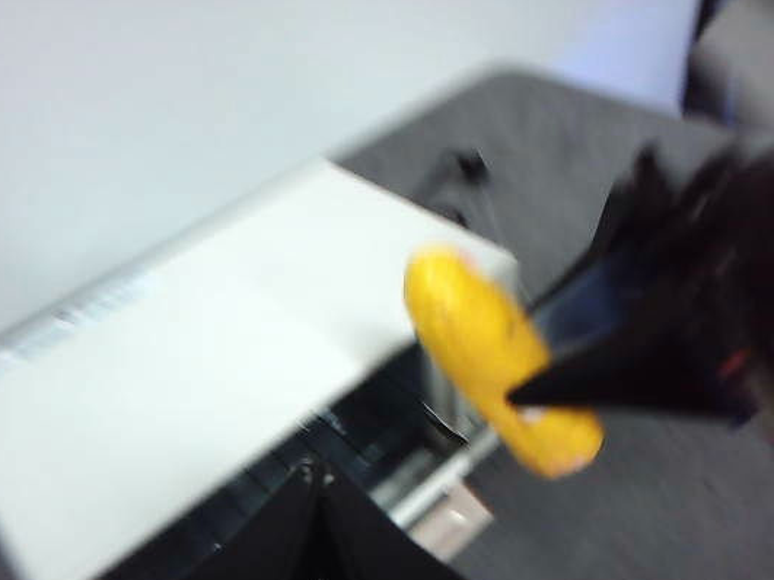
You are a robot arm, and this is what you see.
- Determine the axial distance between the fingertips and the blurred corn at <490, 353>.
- 6.4 in.
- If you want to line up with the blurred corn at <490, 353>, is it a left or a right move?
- Right.
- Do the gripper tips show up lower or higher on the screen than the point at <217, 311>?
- Lower.
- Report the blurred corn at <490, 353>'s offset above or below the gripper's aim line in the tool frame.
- 1.3 in down.
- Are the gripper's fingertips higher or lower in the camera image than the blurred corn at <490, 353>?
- Lower.
